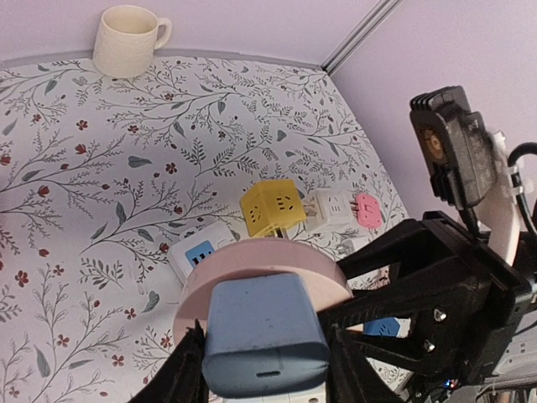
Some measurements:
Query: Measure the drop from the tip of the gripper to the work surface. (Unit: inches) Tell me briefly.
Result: The drop is 9.3 inches.
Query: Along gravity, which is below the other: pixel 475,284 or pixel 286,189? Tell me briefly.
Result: It's pixel 286,189.
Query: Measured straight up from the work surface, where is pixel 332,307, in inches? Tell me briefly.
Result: Its height is 8.9 inches.
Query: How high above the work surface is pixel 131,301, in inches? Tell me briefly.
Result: Its height is 0.0 inches.
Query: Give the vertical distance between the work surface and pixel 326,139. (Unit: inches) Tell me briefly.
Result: Its height is 0.0 inches.
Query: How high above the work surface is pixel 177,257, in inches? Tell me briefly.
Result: Its height is 1.1 inches.
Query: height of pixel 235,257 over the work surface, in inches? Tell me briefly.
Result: Its height is 8.4 inches.
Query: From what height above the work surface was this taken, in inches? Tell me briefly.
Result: It's 13.0 inches up.
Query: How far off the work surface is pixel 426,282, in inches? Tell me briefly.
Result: It's 10.4 inches up.
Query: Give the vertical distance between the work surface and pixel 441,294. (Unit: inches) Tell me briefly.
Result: Its height is 10.6 inches.
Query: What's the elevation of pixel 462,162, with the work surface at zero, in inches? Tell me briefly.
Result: It's 11.7 inches up.
